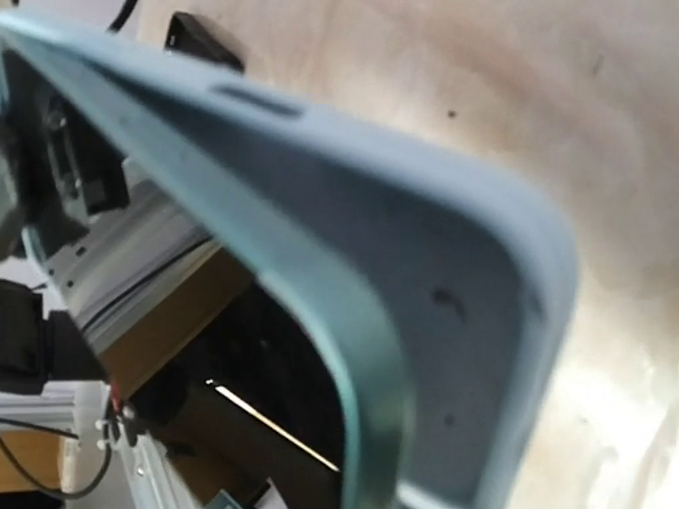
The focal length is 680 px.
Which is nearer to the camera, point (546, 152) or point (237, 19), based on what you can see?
point (546, 152)

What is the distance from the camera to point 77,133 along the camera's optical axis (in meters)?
0.145

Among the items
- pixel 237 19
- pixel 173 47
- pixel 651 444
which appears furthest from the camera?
pixel 173 47

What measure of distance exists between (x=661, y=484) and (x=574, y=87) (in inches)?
3.84

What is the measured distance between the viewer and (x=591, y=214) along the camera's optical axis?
158 millimetres

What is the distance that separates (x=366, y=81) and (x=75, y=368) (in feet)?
1.357

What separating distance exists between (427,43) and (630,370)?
0.126 m

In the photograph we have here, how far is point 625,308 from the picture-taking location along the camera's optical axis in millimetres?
148

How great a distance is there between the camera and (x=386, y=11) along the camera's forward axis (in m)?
0.240

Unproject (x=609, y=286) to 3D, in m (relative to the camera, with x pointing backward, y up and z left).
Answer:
(-0.153, -0.008, -0.063)

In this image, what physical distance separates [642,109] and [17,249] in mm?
172

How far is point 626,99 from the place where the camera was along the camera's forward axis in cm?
14.9

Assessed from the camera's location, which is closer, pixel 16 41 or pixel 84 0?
pixel 16 41

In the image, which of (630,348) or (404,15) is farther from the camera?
(404,15)

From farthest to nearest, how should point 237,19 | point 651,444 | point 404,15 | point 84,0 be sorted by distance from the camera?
1. point 84,0
2. point 237,19
3. point 404,15
4. point 651,444

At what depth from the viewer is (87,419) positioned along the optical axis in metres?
0.754

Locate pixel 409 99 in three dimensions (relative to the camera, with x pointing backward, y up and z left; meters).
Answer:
(-0.226, 0.053, -0.024)

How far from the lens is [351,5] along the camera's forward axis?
0.861ft

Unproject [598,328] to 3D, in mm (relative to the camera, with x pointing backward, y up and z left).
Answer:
(-155, -18, -62)

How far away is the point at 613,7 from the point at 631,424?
0.099 m

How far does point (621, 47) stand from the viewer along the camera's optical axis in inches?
5.90

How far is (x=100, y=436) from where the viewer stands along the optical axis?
0.682m

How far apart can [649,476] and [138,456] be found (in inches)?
17.94
